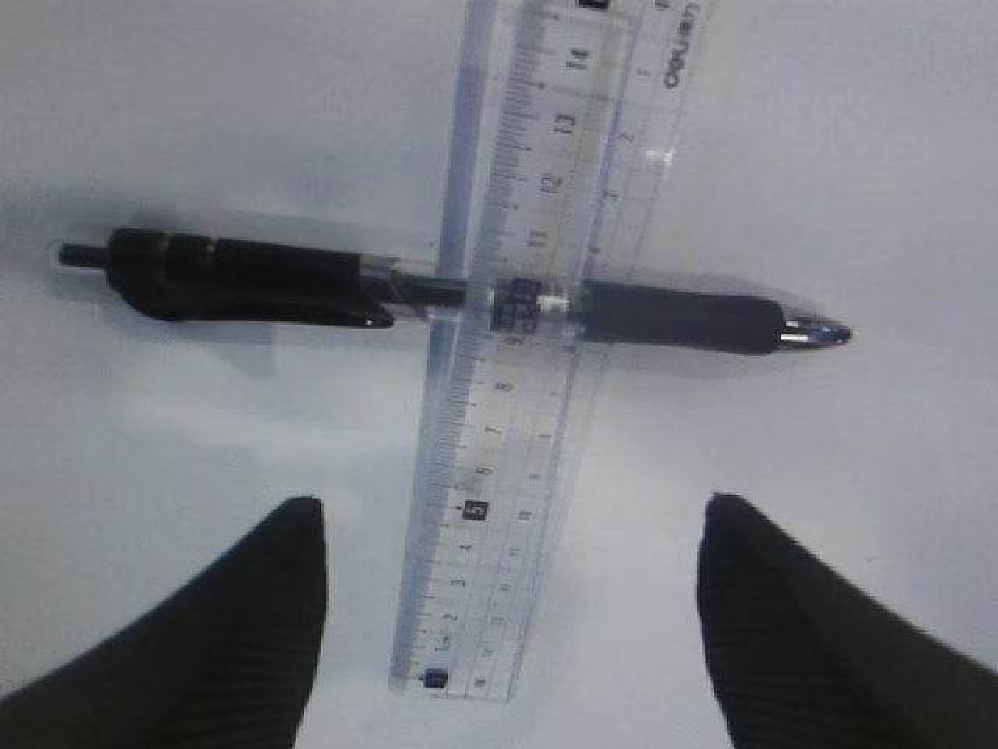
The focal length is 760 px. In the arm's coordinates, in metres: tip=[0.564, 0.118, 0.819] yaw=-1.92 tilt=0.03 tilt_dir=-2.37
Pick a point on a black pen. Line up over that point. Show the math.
Black pen: pixel (437, 292)
Going straight down, the gripper lands at: (506, 433)
Error right in the image ≈ -0.013 m
Error up in the image ≈ 0.030 m
Image right, in the arm's axes = (cos(yaw), sin(yaw)) = (cos(-1.92), sin(-1.92)) = (-0.342, -0.940)
Image up, in the arm's axes = (-sin(yaw), cos(yaw)) = (0.940, -0.342)
Move = error right × image right + error up × image up = -0.013 × (-0.342, -0.940) + 0.030 × (0.940, -0.342) = (0.033, 0.002) m
New position = tip + move = (0.564, 0.118) + (0.033, 0.002) = (0.597, 0.120) m
Distance to move = √(0.033² + 0.002²) = 0.033 m
Lined up before the move (within 0.02 m)? 0.033 ≥ 0.02, so no
